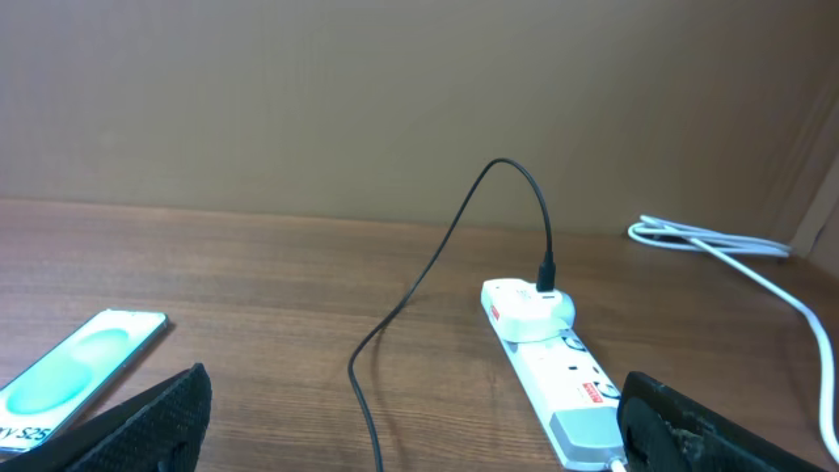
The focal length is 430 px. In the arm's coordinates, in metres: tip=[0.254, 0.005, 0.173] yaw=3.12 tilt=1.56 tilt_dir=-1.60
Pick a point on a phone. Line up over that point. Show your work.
Phone: pixel (50, 392)
Spot straight below the gripper: below the picture
Gap right in the picture ≈ -0.253 m
Gap up in the picture ≈ 0.155 m
Picture right, in the arm's axes = (cos(yaw), sin(yaw)) = (cos(3.12), sin(3.12)) = (-1.000, 0.022)
Picture up, in the arm's axes = (-sin(yaw), cos(yaw)) = (-0.022, -1.000)
Move = gap right * picture right + gap up * picture up = -0.253 * (-1.000, 0.022) + 0.155 * (-0.022, -1.000) = (0.250, -0.161) m
New position = tip + move = (0.254, 0.005) + (0.250, -0.161) = (0.504, -0.156) m
Distance to move = sqrt(0.250^2 + (-0.161)^2) = 0.297 m
Lined up to begin with (within 0.02 m)? 0.297 >= 0.02, so no
